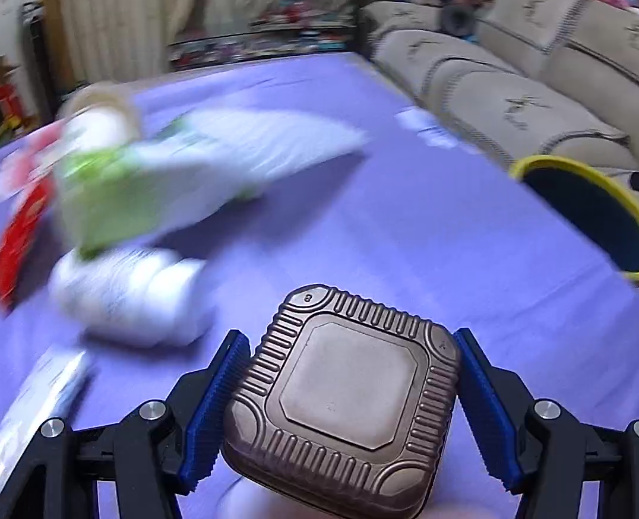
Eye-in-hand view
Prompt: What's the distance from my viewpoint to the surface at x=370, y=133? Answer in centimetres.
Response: Close to 33.4 centimetres.

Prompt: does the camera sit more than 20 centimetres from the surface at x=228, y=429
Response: No

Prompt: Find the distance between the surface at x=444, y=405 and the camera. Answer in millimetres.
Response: It's 88 millimetres away.

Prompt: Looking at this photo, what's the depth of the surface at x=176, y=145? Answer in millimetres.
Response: Around 185 millimetres.

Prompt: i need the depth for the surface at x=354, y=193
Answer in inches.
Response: It's roughly 10.7 inches from the lens.

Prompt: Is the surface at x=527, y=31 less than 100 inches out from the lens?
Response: Yes

